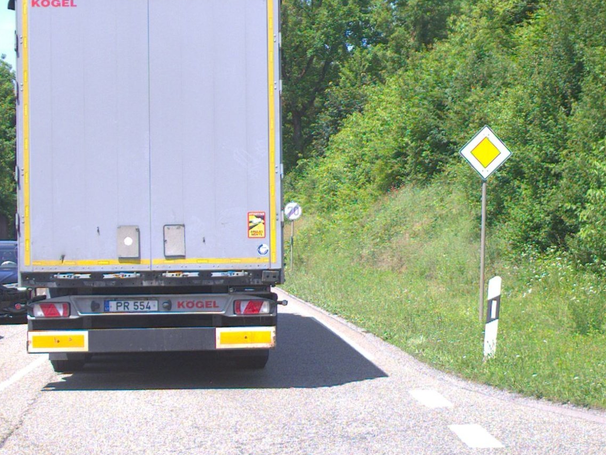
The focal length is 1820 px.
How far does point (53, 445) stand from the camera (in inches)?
528

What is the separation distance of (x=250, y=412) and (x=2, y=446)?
3.15 m

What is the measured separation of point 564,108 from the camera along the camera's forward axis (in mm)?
36940

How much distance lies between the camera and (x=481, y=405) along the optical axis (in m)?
16.5

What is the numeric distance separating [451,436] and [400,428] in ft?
2.58

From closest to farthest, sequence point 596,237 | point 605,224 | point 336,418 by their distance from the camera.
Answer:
1. point 336,418
2. point 605,224
3. point 596,237

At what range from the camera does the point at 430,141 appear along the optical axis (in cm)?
5250

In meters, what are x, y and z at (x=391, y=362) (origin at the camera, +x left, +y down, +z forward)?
(-1.06, 1.60, 21.74)

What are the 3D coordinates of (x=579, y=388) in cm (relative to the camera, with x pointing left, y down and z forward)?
(-252, 145, 1656)

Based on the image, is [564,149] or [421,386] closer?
[421,386]

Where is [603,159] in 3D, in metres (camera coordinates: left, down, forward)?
(-5.38, -1.21, 32.59)

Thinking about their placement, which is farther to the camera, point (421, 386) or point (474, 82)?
point (474, 82)

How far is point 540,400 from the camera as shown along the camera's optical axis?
16.8 meters

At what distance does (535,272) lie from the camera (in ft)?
115

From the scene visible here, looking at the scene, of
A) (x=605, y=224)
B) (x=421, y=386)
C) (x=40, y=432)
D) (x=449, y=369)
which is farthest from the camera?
(x=605, y=224)

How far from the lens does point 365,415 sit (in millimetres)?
15911

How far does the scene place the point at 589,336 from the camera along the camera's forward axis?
24.1 meters

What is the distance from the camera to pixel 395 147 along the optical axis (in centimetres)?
6277

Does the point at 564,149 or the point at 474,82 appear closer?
the point at 564,149

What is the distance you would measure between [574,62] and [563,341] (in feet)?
56.5

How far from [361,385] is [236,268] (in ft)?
8.11

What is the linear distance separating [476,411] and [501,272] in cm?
2263

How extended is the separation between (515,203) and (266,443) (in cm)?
2756
